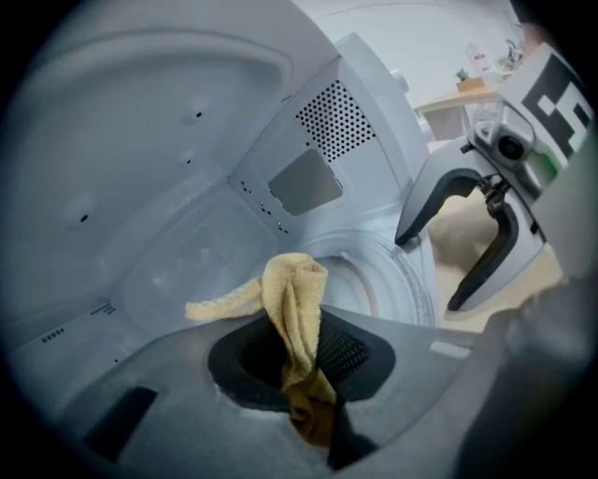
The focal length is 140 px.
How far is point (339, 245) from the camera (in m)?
0.183
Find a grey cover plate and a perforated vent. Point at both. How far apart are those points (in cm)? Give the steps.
Grey cover plate: at (304, 182), depth ≈ 18.4 cm
Perforated vent: at (332, 123), depth ≈ 11.7 cm
Gap across the image ≈ 4.8 cm
Depth gap = 18.4 - 11.7 = 6.7 cm
Distance = sqrt(gap across the image^2 + depth gap^2) = sqrt(4.8^2 + 6.7^2) = 8.2 cm
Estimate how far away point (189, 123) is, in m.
0.082
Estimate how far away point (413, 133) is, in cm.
10.6
